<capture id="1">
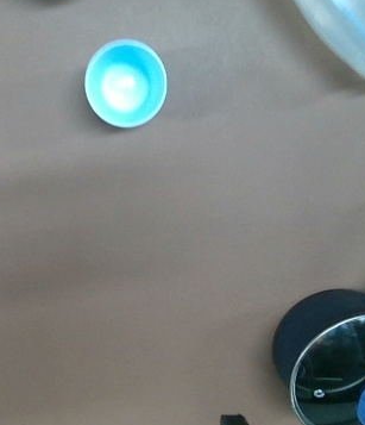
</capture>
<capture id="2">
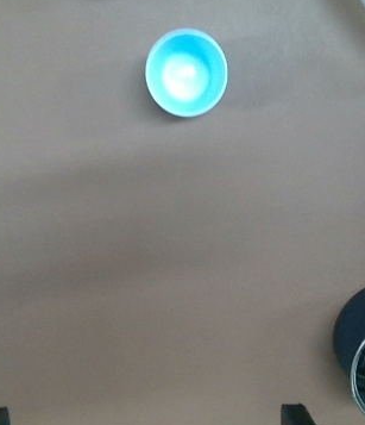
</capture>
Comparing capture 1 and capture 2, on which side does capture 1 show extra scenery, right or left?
right

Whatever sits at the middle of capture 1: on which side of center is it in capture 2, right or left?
right

